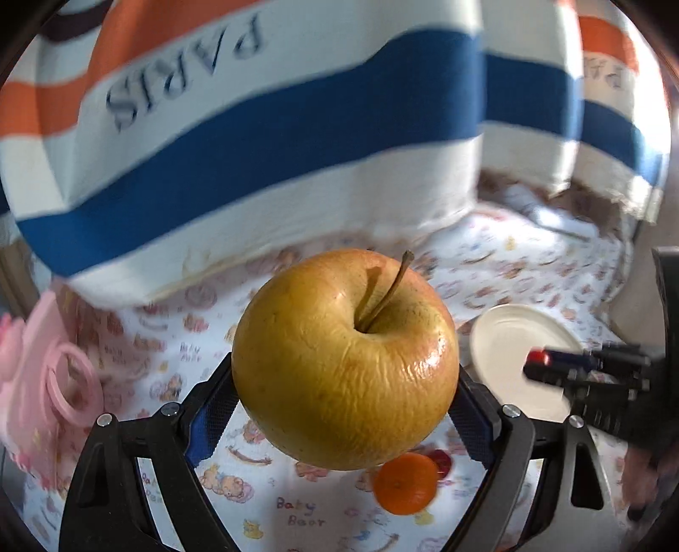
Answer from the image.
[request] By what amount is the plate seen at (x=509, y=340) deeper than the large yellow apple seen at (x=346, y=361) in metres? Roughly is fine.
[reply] 0.21 metres
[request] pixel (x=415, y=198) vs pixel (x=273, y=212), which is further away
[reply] Pixel (x=273, y=212)
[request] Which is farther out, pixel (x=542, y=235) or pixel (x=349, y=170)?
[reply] Pixel (x=542, y=235)
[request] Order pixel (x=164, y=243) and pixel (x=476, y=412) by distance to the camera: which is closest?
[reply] Pixel (x=476, y=412)
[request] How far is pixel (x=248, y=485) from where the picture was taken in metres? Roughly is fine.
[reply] 0.15 metres
